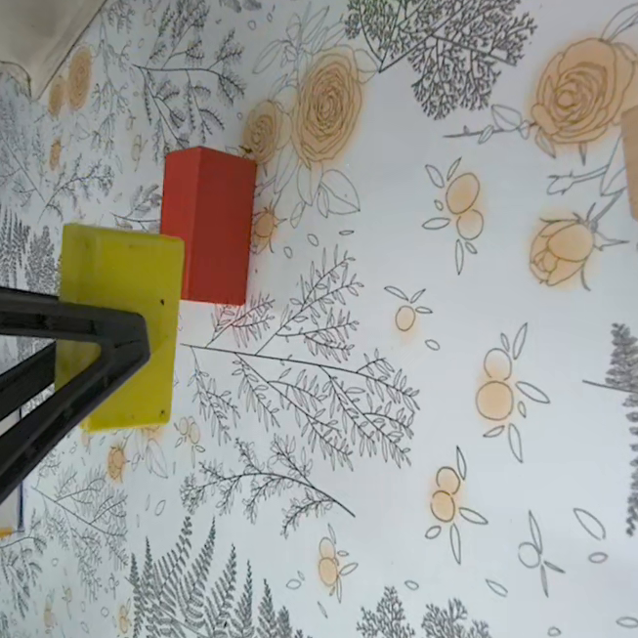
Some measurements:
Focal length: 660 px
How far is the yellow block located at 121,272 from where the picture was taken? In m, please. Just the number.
0.203
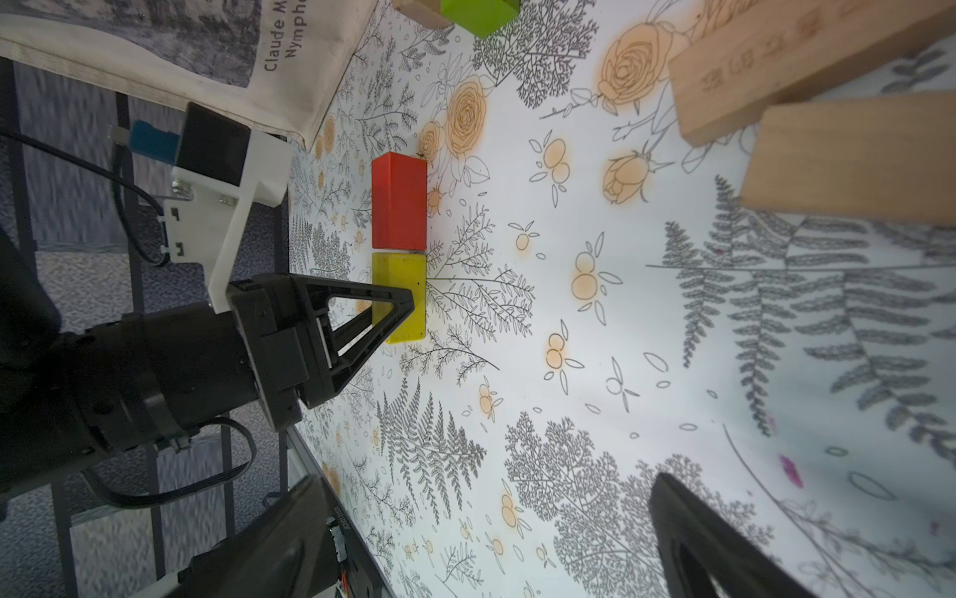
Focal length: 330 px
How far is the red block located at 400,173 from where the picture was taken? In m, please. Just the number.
0.228
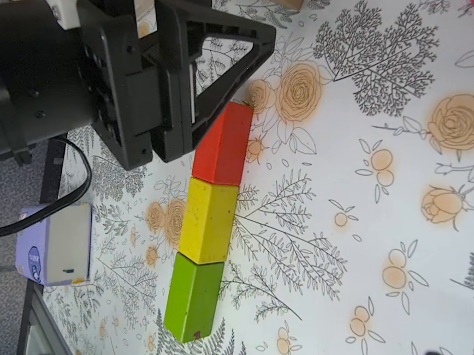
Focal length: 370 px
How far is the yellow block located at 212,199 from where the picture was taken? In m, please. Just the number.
0.282
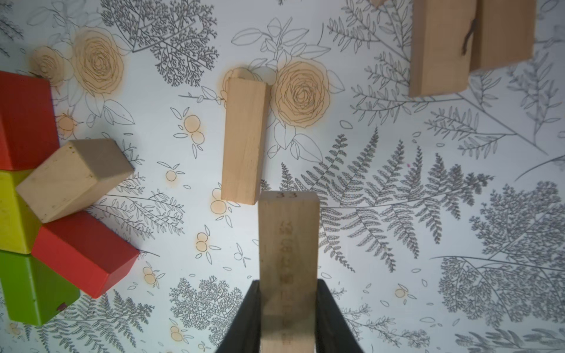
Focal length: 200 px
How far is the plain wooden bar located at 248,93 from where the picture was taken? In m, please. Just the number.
0.124
